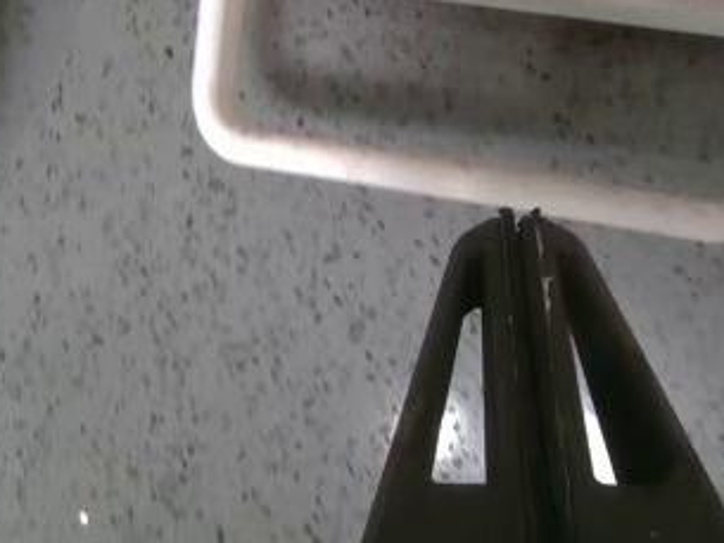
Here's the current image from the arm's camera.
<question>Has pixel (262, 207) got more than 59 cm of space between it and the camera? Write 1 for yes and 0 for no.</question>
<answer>0</answer>
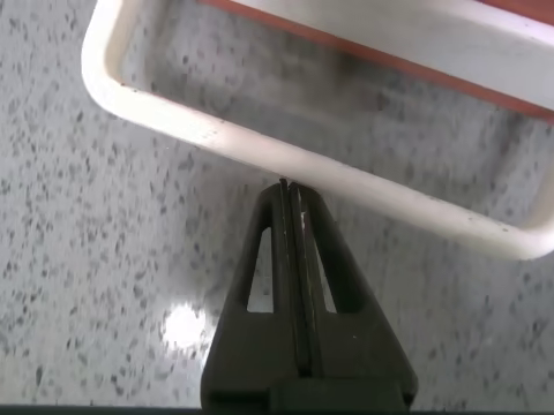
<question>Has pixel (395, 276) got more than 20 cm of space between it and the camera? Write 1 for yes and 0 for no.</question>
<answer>0</answer>
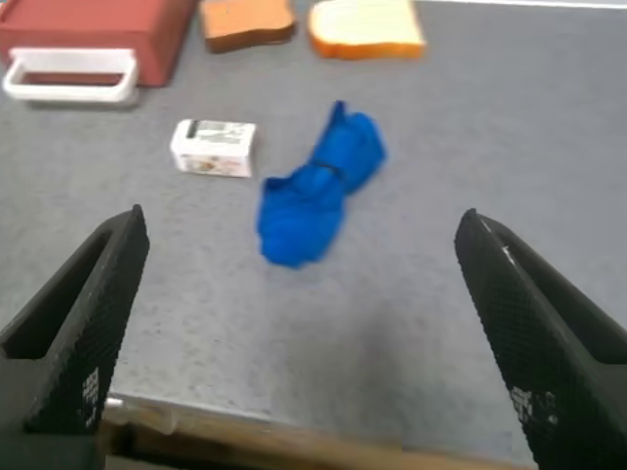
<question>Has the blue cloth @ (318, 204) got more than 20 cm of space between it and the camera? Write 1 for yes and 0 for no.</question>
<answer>1</answer>
